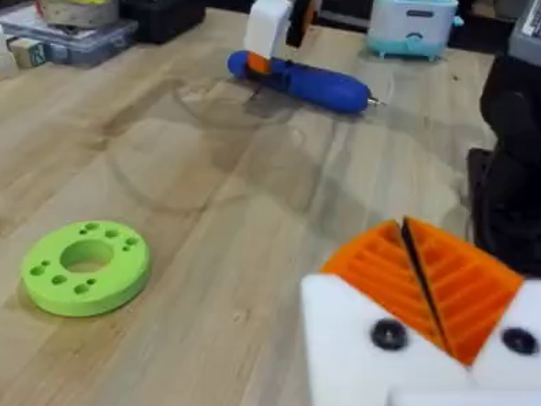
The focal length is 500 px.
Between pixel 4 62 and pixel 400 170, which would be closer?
pixel 400 170

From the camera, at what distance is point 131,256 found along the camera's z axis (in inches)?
14.73

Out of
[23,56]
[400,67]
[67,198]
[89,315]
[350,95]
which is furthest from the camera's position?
[400,67]

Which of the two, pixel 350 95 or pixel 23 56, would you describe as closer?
pixel 350 95

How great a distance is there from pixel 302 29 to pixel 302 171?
178 millimetres

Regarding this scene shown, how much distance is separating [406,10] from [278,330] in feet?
2.03

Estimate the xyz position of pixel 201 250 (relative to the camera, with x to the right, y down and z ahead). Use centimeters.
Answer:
(-5.7, 4.0, 41.2)

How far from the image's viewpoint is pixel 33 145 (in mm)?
525

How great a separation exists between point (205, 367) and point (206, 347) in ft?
0.05

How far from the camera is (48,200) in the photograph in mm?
452

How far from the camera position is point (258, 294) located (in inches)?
14.85

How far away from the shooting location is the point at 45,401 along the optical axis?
29.7 centimetres

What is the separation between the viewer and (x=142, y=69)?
71.0cm

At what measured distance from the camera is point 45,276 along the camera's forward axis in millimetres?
351

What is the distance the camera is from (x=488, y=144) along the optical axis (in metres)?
0.61

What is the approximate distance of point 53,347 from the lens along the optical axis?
0.33m

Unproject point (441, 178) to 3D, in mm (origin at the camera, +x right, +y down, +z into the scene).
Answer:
(185, -26, 534)

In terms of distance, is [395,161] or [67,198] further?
[395,161]

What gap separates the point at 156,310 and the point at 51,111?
342mm

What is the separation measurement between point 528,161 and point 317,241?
0.647 ft

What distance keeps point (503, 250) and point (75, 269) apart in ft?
1.15

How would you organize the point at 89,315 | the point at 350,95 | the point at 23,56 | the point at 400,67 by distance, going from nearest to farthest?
the point at 89,315
the point at 350,95
the point at 23,56
the point at 400,67

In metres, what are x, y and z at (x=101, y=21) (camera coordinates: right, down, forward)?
(-0.239, -0.257, 0.717)
